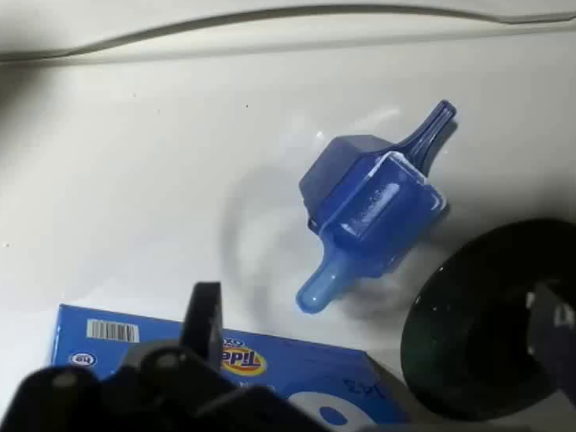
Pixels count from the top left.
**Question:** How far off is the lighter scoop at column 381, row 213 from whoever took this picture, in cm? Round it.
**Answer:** Around 42 centimetres

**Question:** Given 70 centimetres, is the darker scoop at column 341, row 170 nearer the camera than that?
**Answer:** Yep

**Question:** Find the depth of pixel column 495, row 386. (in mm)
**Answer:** Around 600 millimetres

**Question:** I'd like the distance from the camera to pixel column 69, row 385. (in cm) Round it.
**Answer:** Around 10 centimetres

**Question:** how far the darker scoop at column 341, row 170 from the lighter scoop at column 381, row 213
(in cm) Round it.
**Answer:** Around 4 centimetres

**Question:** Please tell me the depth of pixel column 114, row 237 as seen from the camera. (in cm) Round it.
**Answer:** Around 45 centimetres

